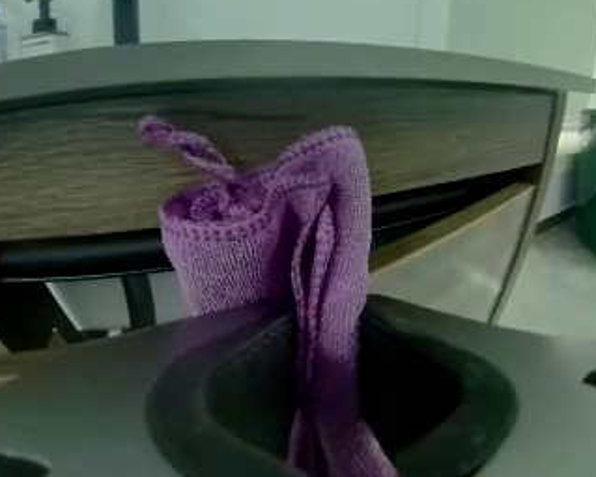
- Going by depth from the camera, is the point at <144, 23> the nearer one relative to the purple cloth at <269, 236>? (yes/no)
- no
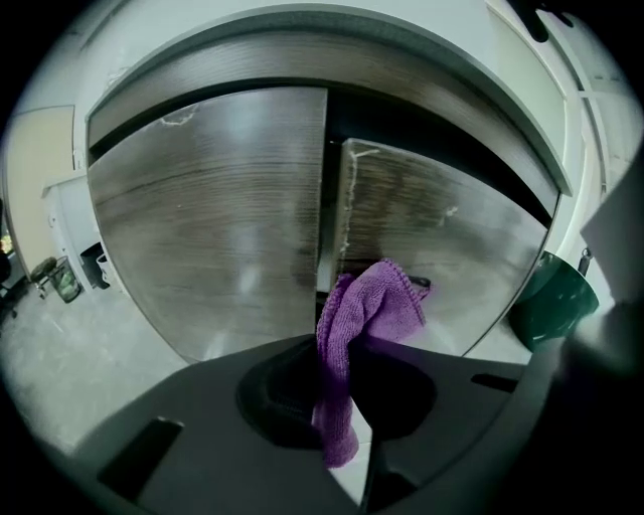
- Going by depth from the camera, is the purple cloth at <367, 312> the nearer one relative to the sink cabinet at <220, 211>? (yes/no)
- yes
